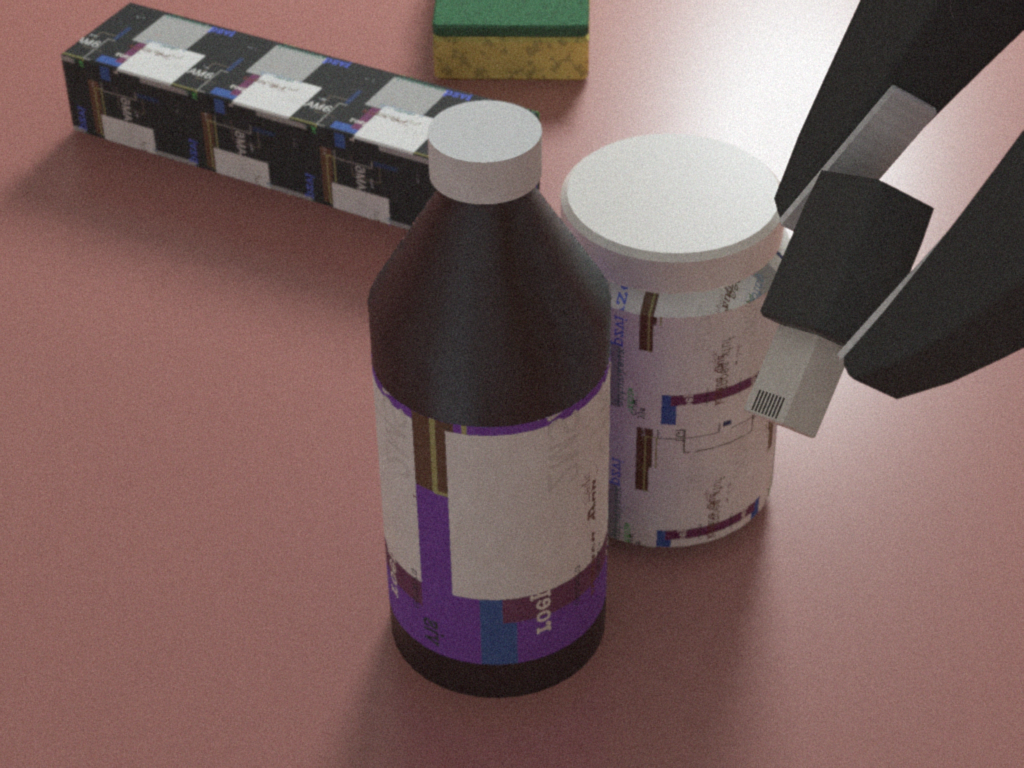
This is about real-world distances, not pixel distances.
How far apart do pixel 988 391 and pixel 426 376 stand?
26.6 centimetres

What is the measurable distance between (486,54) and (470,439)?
1.212 feet

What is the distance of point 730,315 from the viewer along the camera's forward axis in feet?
2.07

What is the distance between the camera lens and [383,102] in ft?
2.75

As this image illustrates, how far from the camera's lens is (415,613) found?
63.6 cm

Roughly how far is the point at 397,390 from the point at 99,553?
0.16m

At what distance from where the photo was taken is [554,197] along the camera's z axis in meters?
0.85

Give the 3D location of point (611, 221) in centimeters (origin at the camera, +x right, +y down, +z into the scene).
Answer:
(3.0, -4.8, 63.1)

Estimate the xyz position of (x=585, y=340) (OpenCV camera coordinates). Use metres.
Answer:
(0.020, -0.012, 0.574)

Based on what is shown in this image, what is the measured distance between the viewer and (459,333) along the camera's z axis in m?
0.56

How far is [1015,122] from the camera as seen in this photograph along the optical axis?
89.1 cm

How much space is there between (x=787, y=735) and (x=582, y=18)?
0.38 metres

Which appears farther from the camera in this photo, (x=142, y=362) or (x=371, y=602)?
(x=142, y=362)

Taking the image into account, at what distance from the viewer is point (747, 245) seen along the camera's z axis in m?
0.62

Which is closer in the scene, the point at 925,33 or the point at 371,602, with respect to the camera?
the point at 925,33

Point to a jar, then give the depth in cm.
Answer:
(682, 328), 63.0 cm

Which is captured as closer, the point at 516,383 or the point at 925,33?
the point at 925,33

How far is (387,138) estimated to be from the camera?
819 millimetres

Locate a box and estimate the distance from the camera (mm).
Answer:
[259, 111], 837 mm
